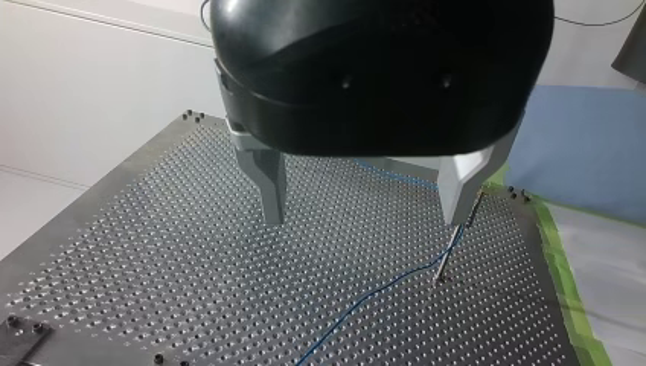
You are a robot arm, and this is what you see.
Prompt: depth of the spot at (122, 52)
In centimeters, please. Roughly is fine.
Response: around 154 cm

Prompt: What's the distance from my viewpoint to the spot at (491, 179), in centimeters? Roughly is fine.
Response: around 109 cm

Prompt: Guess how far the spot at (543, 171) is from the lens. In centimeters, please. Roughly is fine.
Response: around 125 cm

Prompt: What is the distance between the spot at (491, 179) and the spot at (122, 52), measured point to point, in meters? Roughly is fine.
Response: around 1.24 m

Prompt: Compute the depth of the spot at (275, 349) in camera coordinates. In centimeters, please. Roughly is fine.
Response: around 56 cm

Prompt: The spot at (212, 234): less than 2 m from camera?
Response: yes

